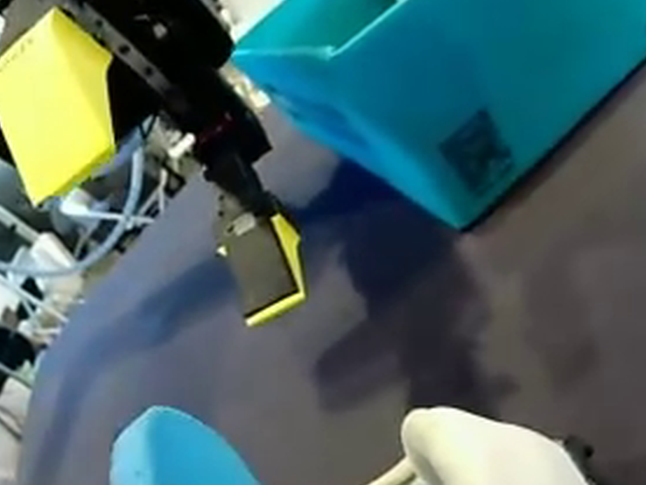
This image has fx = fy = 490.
The offset in depth of the surface at (10, 388) relative to the surface at (411, 304) is 56 cm.
From the viewpoint, the surface at (127, 420) is farther than the surface at (378, 152) by approximately 10 cm.
In this image, the depth of the surface at (621, 127) is roughly 29 cm.
Going straight from the surface at (378, 152) to the surface at (621, 127) covers 17 cm.
